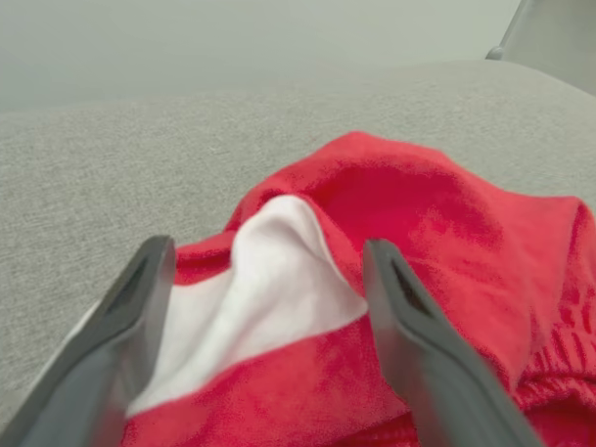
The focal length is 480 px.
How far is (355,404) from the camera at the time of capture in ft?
0.305

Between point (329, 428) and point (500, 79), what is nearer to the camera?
point (329, 428)

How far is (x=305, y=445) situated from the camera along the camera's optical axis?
0.295 ft

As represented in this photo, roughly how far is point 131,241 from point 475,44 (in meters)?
0.946

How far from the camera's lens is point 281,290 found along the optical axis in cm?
10.1

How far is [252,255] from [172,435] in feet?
0.125

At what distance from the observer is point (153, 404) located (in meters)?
0.087

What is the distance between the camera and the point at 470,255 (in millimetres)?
107

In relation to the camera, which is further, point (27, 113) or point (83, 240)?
point (27, 113)

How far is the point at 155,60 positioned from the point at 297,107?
13.52 inches

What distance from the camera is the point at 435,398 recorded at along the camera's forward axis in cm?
7.2

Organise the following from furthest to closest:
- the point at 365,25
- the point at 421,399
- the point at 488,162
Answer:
the point at 365,25 → the point at 488,162 → the point at 421,399

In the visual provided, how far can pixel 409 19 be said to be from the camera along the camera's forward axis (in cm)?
82.0

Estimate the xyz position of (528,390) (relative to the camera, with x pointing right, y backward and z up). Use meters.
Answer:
(0.059, -0.127, -0.043)

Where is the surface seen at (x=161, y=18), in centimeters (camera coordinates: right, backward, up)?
(-16.5, -57.0, 25.1)

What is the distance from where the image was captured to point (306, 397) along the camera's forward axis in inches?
3.56

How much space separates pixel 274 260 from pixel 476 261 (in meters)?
0.043
